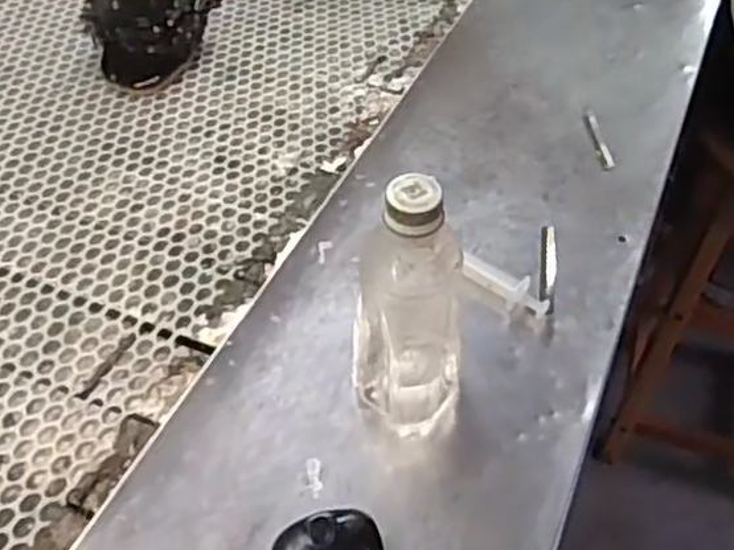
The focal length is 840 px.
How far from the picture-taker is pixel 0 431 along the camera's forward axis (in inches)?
22.99

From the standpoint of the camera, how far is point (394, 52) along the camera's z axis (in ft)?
2.796

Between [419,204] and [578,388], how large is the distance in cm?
20.7

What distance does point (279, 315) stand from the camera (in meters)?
0.593

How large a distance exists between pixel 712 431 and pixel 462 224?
0.835 meters

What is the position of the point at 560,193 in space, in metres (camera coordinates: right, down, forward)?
(0.160, -0.068, 0.668)

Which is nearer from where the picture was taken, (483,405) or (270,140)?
(483,405)

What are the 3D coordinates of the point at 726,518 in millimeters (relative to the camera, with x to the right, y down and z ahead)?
(552, 366, 1274)

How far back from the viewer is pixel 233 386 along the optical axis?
55.7 cm

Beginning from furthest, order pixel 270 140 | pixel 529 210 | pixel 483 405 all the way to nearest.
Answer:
pixel 270 140 → pixel 529 210 → pixel 483 405

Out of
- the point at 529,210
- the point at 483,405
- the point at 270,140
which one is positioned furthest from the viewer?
the point at 270,140

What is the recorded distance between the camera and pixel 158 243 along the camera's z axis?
68.3 centimetres

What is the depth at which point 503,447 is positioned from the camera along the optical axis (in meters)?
0.524

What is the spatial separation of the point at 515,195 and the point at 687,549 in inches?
32.88

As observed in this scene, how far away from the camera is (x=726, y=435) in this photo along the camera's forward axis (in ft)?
4.334

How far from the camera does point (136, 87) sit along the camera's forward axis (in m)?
0.823

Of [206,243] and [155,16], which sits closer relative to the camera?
[206,243]

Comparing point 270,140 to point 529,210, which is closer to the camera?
point 529,210

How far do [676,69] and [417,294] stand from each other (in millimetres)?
474

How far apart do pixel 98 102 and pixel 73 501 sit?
40.5 cm

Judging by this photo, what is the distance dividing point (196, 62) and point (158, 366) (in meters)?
0.360

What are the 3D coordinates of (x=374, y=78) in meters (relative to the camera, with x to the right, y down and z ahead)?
(0.010, -0.200, 0.825)

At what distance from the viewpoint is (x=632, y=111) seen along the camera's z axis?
738mm
